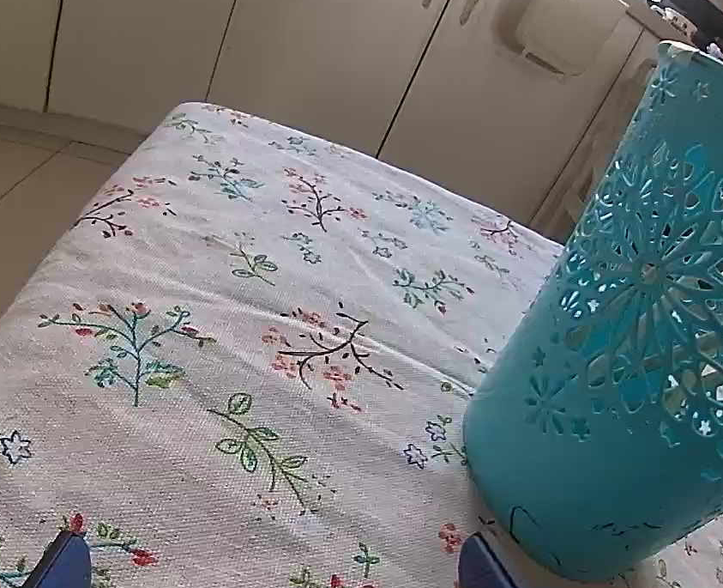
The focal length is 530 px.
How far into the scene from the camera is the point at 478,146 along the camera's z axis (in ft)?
3.46

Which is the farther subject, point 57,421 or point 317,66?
point 317,66

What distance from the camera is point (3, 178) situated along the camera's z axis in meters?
0.88

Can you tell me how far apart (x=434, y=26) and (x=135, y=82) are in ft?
2.00

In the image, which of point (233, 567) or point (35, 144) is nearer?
point (233, 567)

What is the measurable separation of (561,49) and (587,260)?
33.66 inches

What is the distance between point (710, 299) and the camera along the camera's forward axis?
11.1 centimetres

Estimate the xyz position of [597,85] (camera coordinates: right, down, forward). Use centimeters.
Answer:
(49.1, -44.1, 95.0)

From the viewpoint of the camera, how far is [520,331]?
0.18 m

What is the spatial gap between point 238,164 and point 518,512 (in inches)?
8.83

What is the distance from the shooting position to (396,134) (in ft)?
3.46

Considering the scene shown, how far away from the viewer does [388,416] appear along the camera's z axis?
0.18 meters

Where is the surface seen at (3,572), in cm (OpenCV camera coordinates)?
(-8.0, 6.1, 8.6)

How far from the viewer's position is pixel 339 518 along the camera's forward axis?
0.14 metres

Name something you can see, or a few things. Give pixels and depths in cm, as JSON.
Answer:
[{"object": "basket", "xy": [696, 354], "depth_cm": 11.5}]

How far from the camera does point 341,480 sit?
155 millimetres

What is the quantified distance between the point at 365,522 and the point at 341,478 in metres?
0.02

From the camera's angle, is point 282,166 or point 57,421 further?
point 282,166
